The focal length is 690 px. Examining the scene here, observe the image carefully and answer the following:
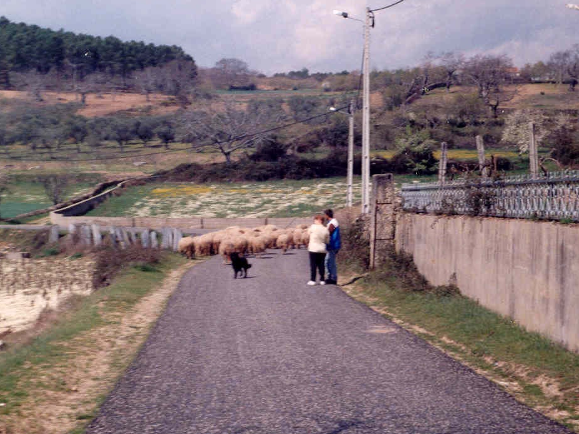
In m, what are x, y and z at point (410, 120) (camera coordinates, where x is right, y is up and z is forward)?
(7.65, 6.11, 43.84)

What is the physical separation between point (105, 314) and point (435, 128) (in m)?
32.3

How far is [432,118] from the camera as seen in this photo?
43174mm

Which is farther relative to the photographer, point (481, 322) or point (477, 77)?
point (477, 77)

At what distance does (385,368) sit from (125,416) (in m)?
3.08

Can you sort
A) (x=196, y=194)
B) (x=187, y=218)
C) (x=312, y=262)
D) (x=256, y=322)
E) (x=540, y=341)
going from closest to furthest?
(x=540, y=341) → (x=256, y=322) → (x=312, y=262) → (x=187, y=218) → (x=196, y=194)

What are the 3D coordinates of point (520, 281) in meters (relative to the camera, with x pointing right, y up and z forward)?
(3.32, -0.93, 9.94)

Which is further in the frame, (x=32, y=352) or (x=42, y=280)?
(x=42, y=280)

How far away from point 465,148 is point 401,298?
90.3 feet

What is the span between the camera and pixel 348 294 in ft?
49.4

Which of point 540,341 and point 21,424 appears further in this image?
point 540,341

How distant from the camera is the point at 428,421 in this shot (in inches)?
234

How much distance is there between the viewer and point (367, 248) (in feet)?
61.8

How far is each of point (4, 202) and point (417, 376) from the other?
2190 inches

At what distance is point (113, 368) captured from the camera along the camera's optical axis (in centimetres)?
861

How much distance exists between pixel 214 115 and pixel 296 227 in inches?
1737

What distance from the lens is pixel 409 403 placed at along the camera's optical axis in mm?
6497

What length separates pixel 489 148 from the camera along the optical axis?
34.2m

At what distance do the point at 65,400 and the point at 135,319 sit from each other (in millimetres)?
5594

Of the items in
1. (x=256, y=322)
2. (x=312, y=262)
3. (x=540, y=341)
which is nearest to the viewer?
(x=540, y=341)

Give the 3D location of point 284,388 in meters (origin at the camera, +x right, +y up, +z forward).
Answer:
(-0.05, -1.74, 7.03)

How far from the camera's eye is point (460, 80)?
47.2m

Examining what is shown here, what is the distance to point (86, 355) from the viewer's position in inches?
365
